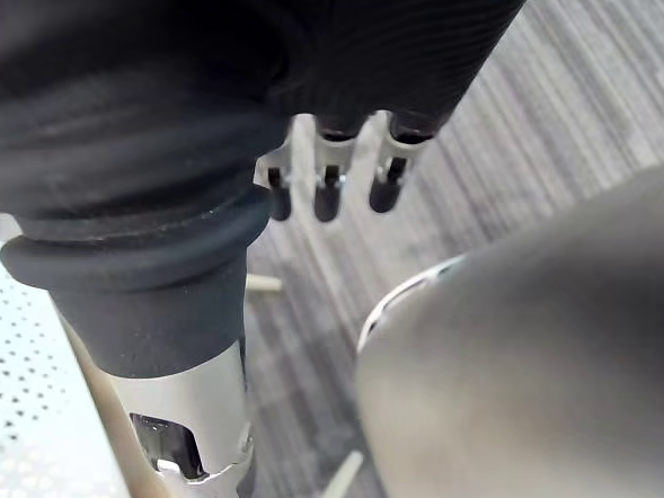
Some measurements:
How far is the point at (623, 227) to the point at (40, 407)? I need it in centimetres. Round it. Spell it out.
thirty-five centimetres

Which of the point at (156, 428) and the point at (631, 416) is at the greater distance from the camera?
the point at (631, 416)

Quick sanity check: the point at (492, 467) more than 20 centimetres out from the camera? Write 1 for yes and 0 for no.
0

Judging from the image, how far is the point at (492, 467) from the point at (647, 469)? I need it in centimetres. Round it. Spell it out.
five centimetres

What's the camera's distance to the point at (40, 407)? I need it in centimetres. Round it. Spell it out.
twenty-two centimetres

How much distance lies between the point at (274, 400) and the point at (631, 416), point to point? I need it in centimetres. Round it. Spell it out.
sixty-two centimetres

